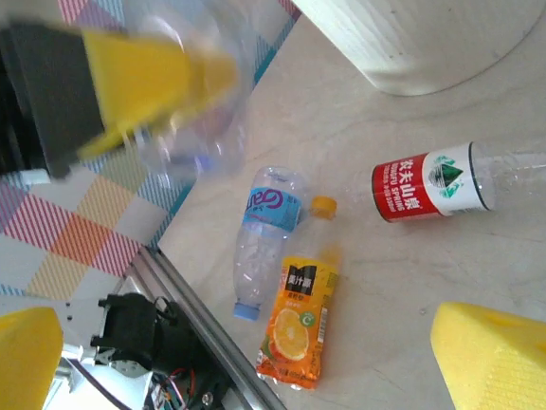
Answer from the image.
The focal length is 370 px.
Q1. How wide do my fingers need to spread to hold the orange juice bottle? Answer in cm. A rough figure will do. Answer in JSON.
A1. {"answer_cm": 6}

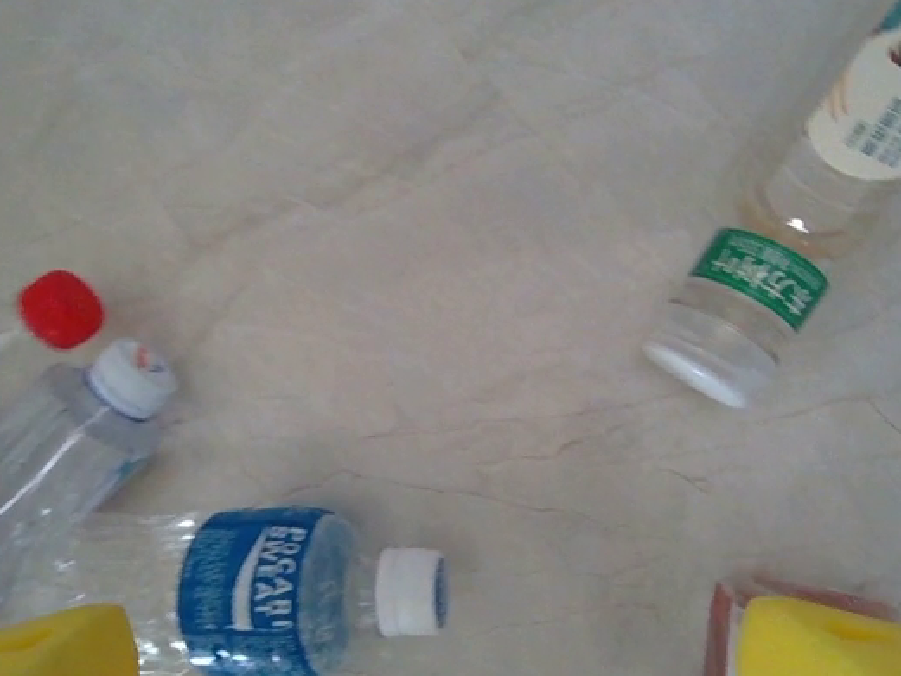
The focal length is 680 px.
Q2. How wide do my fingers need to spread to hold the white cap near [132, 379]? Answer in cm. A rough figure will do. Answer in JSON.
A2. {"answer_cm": 3}

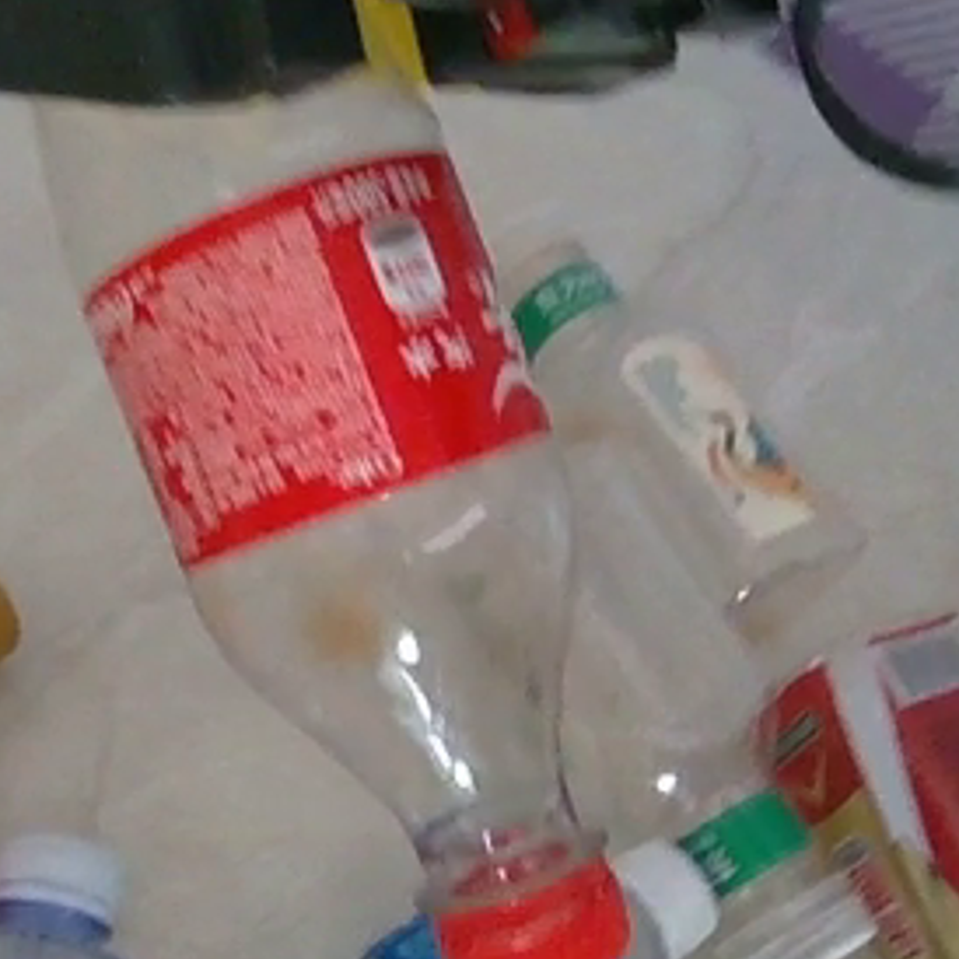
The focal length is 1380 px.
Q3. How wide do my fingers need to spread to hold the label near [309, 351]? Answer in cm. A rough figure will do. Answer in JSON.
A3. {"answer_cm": 6}

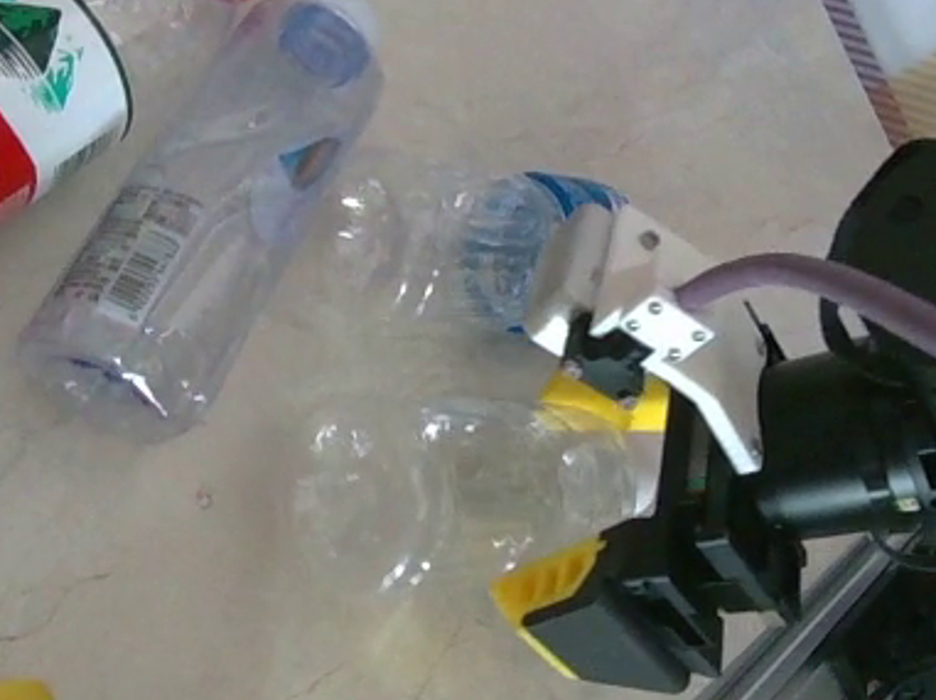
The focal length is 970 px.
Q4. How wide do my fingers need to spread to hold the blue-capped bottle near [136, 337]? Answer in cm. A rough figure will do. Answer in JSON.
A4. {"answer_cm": 5}

